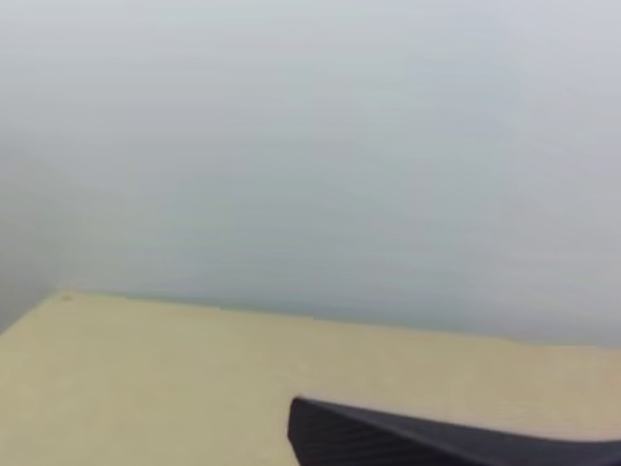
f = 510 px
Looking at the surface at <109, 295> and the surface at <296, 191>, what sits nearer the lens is the surface at <109, 295>.
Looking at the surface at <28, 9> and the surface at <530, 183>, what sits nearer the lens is the surface at <28, 9>.
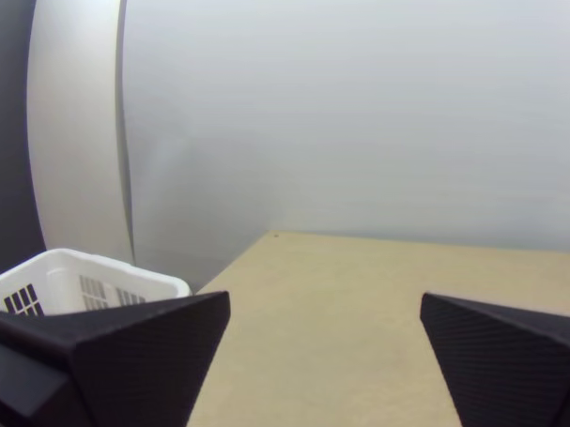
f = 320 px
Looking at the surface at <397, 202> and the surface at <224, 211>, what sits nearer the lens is the surface at <397, 202>.
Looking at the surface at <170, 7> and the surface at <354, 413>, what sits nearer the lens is the surface at <354, 413>.
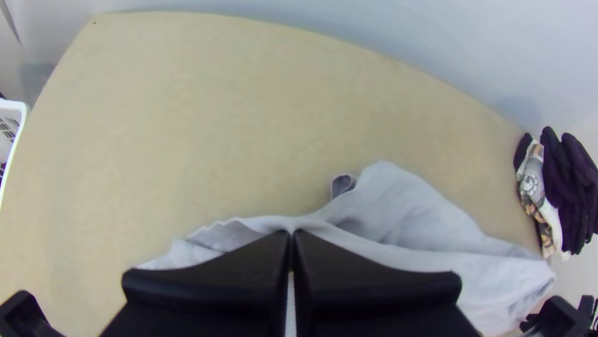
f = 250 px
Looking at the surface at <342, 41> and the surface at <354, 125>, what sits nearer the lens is the surface at <354, 125>.
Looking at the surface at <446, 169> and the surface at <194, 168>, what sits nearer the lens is the surface at <194, 168>.
